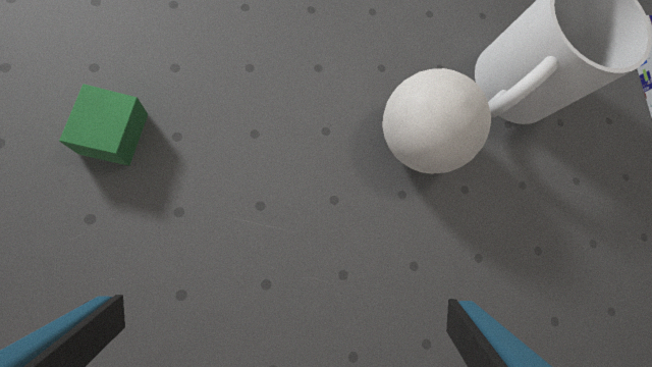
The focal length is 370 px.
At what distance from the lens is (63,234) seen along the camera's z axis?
21.0 centimetres

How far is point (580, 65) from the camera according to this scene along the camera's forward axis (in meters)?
0.219

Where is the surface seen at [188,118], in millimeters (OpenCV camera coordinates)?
(-90, -43, 241)

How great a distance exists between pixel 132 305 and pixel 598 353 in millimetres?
311

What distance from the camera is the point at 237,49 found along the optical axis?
0.259 m

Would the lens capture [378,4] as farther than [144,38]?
Yes

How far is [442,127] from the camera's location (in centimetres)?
20.6

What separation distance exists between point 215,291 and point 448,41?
0.844 ft

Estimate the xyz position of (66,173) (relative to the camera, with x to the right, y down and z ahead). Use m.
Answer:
(-0.155, -0.006, 0.218)

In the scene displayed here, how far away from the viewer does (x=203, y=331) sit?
0.213 meters

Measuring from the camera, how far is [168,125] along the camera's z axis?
23.7 cm

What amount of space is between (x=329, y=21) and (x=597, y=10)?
0.188m

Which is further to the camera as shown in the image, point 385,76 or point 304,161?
point 385,76

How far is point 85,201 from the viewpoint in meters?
0.217

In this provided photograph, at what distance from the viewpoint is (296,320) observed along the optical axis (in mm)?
224

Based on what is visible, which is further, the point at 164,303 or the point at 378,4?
the point at 378,4

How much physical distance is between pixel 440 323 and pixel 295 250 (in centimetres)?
10.7

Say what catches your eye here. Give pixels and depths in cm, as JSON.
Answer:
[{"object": "mug", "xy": [545, 43], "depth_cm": 22.6}, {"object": "ball", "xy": [436, 120], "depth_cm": 20.6}, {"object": "block", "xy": [105, 124], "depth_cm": 20.6}]
